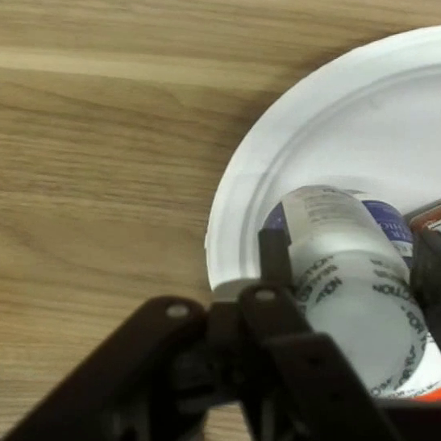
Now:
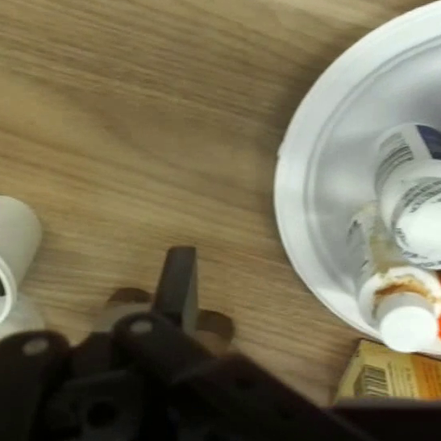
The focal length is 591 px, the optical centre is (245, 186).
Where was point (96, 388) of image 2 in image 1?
on the gripper
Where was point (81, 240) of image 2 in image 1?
[20, 367]
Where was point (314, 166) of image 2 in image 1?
[251, 251]
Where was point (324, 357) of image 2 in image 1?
out of view
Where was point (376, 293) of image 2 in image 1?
hidden
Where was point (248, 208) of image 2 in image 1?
hidden
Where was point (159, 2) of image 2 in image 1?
[46, 104]
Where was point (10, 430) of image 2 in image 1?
on the gripper
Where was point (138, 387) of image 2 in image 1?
on the gripper
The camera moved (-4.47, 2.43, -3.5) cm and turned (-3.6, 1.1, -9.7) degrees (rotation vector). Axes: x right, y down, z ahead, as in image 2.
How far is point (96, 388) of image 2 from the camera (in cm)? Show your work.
Same point in image 1: it moves with the camera, so can't triangulate
Depth: about 11.0 cm
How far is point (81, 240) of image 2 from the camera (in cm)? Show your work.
Same point in image 1: (20, 367)
Lens distortion: small
Without the rotation = (20, 367) rotated by (3.6, -1.1, 9.7) degrees = (-14, 288)
Parallax in x = -14 - 81 = -95 px
Pixels from centre = -14 - 245 = -259 px
Depth = (focal length * move right - pixels from centre * move ahead) / parallax = (591 * (-4.47) - (-259) * (-3.5)) / (-95) = (-2641.77 - 906.5) / (-95) = -3548.27 / (-95) = 37.4 cm
